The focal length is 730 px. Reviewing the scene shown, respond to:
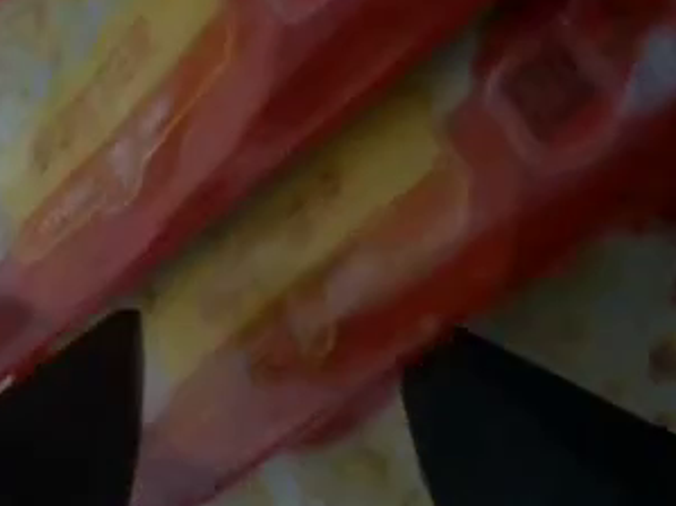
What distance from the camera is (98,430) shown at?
7.4cm

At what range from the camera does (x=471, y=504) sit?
0.292 ft

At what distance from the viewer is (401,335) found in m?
0.106

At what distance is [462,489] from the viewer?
91mm

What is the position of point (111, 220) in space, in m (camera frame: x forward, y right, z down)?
(0.118, -0.038, -0.005)

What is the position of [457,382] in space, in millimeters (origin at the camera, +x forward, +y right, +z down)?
(91, 14, 15)

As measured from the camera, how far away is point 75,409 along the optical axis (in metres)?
0.071

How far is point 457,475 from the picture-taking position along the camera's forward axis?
0.092 m

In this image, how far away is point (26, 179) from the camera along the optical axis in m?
0.126

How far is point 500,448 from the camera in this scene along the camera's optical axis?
82 mm

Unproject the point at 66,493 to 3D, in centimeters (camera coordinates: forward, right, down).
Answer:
(6.4, -2.5, 2.2)

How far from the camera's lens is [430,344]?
0.337 feet
